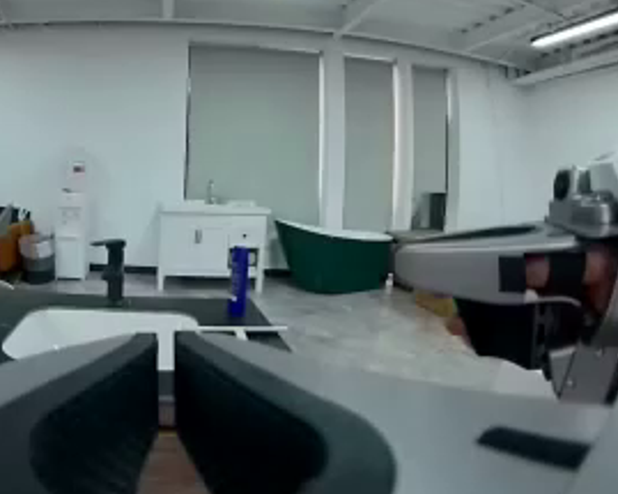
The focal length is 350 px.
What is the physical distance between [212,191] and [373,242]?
1.63m

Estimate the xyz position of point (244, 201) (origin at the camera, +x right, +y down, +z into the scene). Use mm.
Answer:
(-657, -476, 3649)

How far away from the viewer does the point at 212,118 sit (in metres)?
3.33

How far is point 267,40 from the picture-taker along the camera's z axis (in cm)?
337.4

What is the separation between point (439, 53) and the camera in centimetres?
429.8

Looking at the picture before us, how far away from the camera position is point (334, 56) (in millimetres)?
3724

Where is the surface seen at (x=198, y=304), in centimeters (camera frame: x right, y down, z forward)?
(-29.8, 17.0, 96.2)

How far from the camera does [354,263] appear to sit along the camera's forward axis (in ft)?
11.55

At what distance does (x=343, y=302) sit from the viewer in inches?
131.00

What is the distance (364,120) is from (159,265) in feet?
9.23

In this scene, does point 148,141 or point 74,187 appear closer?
point 74,187

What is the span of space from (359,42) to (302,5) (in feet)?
3.09

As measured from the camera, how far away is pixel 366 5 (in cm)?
295.7

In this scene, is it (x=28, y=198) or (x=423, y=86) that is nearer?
(x=28, y=198)

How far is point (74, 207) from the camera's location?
2618mm

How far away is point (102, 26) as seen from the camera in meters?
2.59

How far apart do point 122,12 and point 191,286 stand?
9.191 ft

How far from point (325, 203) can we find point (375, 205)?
2.284 feet

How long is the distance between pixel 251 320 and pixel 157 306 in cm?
25.4

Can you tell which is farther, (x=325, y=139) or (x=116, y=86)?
(x=325, y=139)

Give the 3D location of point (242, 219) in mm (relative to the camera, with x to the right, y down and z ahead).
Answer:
(-577, -237, 3095)
